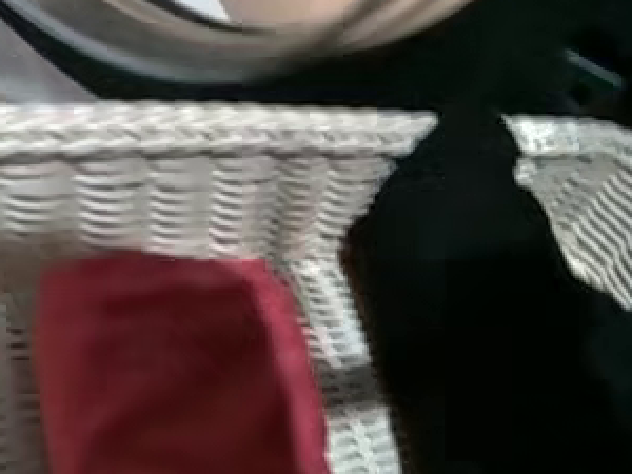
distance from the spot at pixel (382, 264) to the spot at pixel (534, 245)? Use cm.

About 5.2 centimeters

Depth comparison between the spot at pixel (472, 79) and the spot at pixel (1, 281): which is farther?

The spot at pixel (472, 79)

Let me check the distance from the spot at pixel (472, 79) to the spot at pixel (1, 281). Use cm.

About 20.5 centimeters

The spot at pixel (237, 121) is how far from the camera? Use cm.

About 23.6 centimeters

